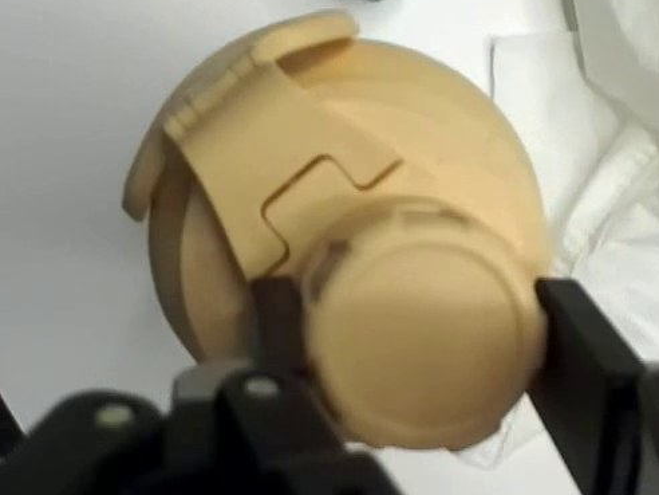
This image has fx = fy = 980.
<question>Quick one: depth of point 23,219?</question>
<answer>42.6 cm</answer>
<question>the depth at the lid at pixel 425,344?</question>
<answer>16.0 cm</answer>
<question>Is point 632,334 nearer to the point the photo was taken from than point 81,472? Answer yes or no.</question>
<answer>no</answer>
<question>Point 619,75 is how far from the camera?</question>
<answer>41.7 cm</answer>
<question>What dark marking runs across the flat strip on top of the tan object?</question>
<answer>A thin, stepped dark line</answer>
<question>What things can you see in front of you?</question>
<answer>A tan container-like object with a round knob or cap, crumpled white material, a white surface and black gripper parts.</answer>
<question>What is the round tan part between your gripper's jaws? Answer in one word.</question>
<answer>Cap</answer>
